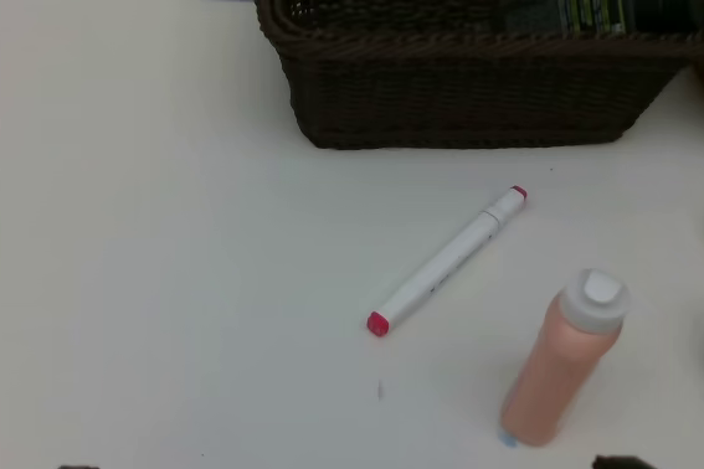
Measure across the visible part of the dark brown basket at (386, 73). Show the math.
Physical size ≈ 23.7 cm
Edges: (286, 74), (673, 74)
Apparent size = 673 - 286 = 387 px
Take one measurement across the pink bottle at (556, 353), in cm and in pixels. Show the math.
Physical size ≈ 2.8 cm
Edges: (536, 341), (590, 373)
Apparent size = √((590 - 536)² + (373 - 341)²) = 63 px
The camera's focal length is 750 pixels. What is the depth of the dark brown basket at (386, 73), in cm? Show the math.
Depth = focal length · physical size / apparent size = 750 · 23.7 / 387 = 45.9 cm
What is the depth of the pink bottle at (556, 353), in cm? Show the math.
Depth = focal length · physical size / apparent size = 750 · 2.8 / 63 = 33.3 cm
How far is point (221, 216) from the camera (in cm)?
47.1
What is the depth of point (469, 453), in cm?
41.5
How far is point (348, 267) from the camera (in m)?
0.462
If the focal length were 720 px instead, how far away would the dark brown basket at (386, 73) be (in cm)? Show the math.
Depth = focal length · physical size / apparent size = 720 · 23.7 / 387 = 44.1 cm
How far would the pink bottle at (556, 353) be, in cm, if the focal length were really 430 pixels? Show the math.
Depth = focal length · physical size / apparent size = 430 · 2.8 / 63 = 19.1 cm
